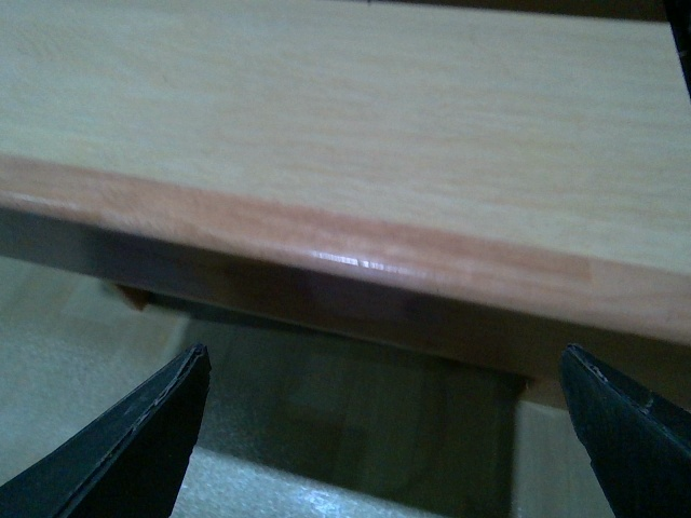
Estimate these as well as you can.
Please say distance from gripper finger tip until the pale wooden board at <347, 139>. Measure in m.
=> 0.111
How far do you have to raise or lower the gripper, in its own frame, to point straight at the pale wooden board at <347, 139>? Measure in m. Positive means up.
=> 0.024
